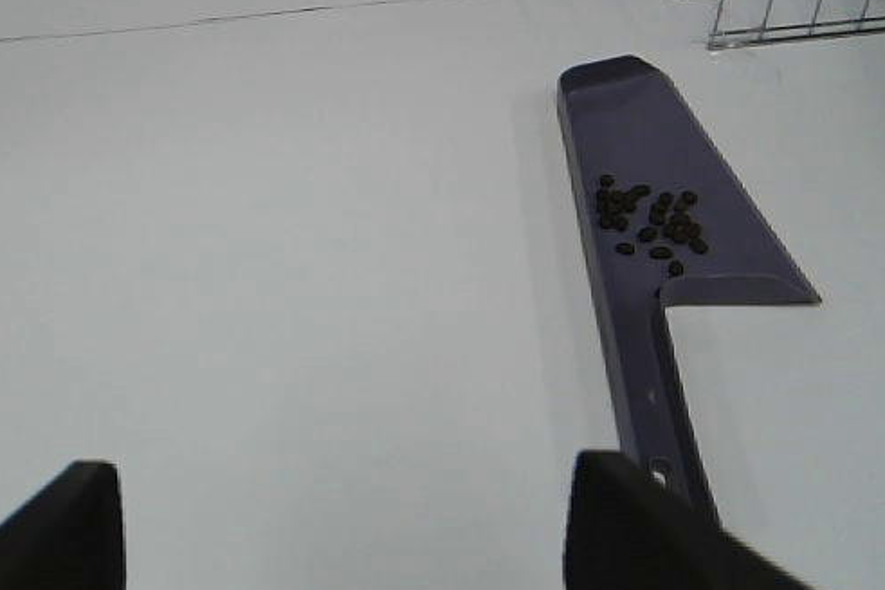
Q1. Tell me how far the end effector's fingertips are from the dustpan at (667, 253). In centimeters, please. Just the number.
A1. 40.4

